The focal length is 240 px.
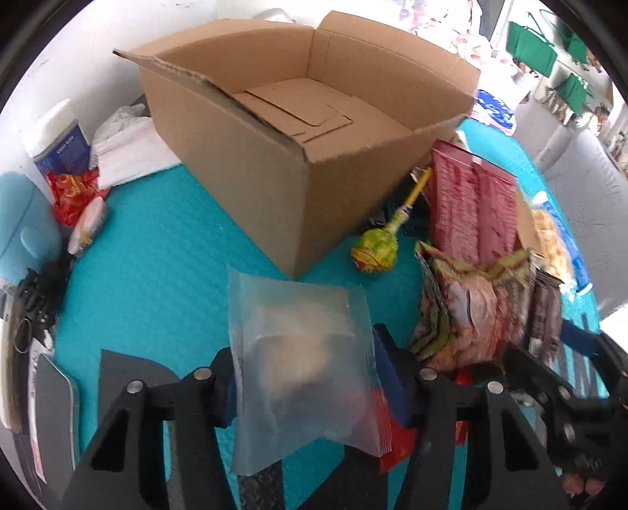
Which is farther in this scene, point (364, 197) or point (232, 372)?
point (364, 197)

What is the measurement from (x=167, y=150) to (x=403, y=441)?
0.279 metres

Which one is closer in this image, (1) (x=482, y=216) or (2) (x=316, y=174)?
(2) (x=316, y=174)

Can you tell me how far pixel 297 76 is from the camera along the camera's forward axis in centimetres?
27.0

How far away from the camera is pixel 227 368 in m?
0.082

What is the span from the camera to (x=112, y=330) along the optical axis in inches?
4.33

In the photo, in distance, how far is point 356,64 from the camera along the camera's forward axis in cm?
21.9

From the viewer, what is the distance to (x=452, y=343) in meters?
0.087

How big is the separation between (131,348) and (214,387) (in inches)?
3.31

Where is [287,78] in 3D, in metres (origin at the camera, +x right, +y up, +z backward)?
(-0.036, 0.262, -0.263)

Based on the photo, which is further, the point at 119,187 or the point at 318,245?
the point at 119,187

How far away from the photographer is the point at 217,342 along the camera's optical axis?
0.390ft

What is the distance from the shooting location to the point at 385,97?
0.752ft

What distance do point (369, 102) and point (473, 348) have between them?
0.295 metres

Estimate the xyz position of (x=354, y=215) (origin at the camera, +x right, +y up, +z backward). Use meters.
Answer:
(0.022, 0.026, -0.125)

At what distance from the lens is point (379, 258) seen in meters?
0.130

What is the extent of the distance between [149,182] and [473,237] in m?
0.256

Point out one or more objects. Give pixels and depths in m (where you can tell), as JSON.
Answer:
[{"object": "box", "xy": [314, 137], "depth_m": 0.201}, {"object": "clear bag", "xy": [302, 365]}]
